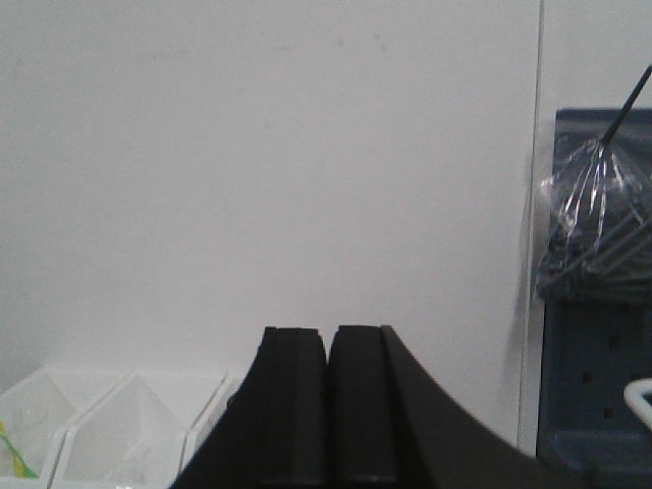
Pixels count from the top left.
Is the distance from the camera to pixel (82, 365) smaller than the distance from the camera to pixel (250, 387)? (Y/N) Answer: N
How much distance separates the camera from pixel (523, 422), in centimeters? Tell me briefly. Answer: The camera is separated from pixel (523, 422) by 80.1cm.
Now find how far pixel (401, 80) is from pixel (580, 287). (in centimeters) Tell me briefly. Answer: A straight line from pixel (580, 287) to pixel (401, 80) would be 38.5cm long.
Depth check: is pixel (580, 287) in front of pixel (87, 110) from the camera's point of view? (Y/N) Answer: Y
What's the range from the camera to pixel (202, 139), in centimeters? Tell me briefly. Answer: Seen from the camera, pixel (202, 139) lies at a depth of 79.5cm.
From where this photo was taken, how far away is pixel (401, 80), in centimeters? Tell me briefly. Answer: The distance between the lens and pixel (401, 80) is 76.2cm.
